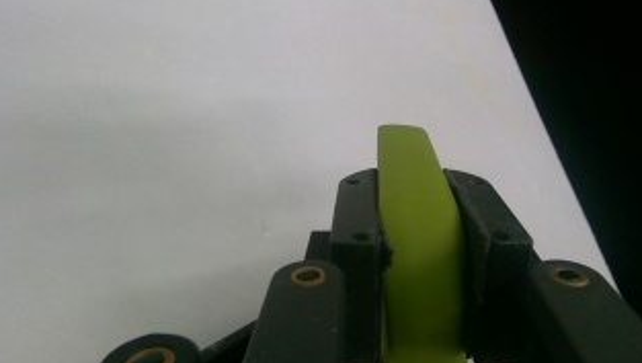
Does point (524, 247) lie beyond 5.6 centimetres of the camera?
yep
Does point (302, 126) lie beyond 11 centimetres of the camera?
yep
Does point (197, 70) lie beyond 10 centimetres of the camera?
yep
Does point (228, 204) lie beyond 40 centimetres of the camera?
nope
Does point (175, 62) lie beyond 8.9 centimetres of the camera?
yep
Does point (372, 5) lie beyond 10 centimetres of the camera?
yep
